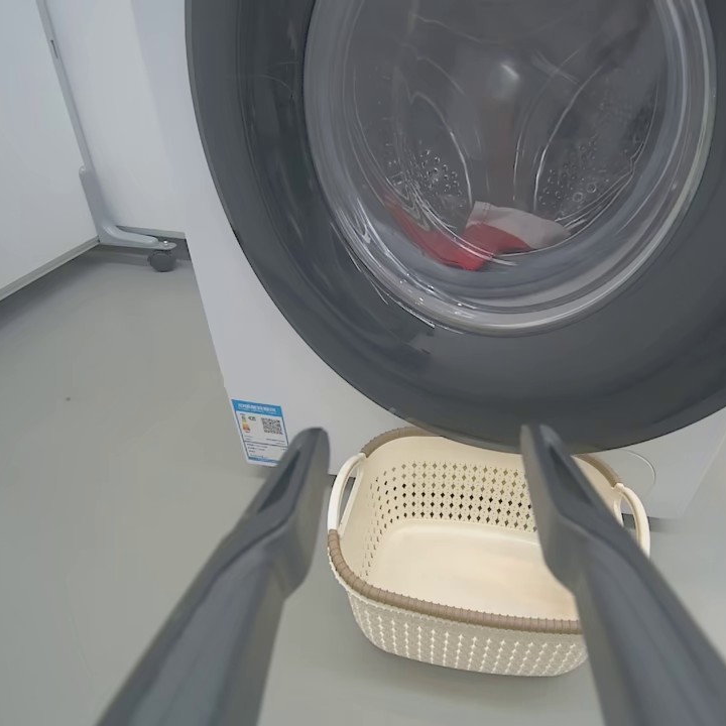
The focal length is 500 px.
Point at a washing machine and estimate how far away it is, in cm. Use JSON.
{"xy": [545, 203], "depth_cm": 50.0}
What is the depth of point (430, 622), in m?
0.416
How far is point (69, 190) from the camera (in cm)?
112.7
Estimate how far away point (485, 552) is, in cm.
60.6
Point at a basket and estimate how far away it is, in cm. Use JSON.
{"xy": [455, 512], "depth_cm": 62.1}
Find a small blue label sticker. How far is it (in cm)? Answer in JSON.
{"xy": [262, 432], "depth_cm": 64.5}
